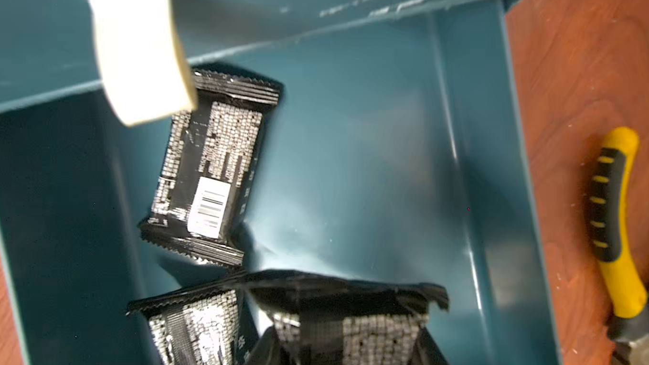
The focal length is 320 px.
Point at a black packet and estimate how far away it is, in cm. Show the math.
Position in the image: (192, 220)
Endpoints: (165, 153), (254, 173)
Apparent size = sqrt((254 - 165)**2 + (173 - 153)**2) = 91 px
Physical size ~ 4.4 cm
Distance = focal length * physical size / apparent size = 320 * 4.4 / 91 = 15.5 cm
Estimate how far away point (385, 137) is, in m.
0.167
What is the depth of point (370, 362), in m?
0.072
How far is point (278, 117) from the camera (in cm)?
16.8
